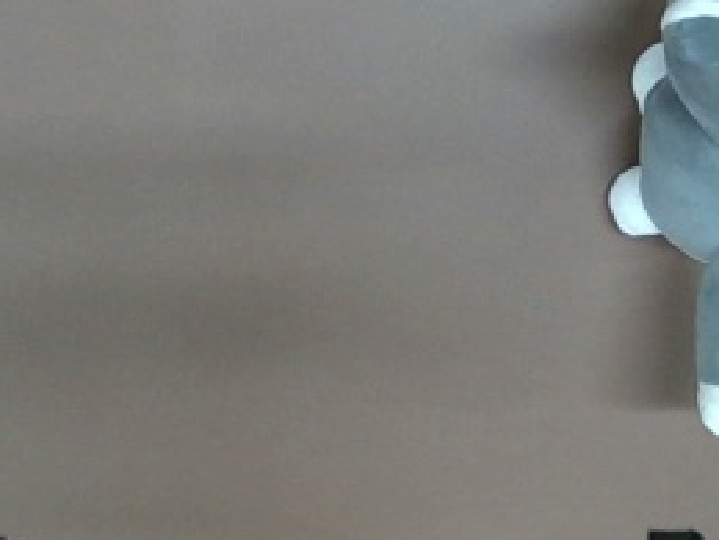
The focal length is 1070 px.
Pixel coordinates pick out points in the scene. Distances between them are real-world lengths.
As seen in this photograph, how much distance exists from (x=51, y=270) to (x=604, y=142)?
32.9 centimetres

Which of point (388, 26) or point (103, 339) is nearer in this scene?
point (388, 26)

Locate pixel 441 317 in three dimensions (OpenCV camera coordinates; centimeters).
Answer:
(4.8, 2.6, 63.2)

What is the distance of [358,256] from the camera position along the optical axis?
2.051ft

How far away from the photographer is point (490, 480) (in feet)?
2.15

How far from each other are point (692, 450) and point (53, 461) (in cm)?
38.3

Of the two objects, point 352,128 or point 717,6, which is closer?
point 717,6

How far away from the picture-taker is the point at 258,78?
0.60 metres

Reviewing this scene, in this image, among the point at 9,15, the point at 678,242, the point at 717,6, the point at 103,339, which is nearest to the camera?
the point at 717,6

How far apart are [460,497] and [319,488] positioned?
8.5cm

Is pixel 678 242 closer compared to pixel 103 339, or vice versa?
pixel 678 242

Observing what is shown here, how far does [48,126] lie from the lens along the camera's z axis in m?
0.61

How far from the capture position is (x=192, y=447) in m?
0.66

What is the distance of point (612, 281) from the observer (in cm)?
62.2

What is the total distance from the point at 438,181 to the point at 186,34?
16.5 cm

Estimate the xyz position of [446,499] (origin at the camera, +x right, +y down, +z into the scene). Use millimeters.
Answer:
(53, 137, 660)

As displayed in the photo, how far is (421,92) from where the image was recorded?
60.0 centimetres

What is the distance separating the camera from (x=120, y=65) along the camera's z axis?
1.981 feet

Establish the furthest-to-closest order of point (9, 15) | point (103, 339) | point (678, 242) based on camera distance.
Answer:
point (103, 339), point (9, 15), point (678, 242)

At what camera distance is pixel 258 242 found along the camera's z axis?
626 mm

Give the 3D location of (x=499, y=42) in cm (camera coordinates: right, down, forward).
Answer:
(7.9, -12.8, 59.1)

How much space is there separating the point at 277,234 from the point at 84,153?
0.394 feet

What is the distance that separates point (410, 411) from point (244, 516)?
121mm
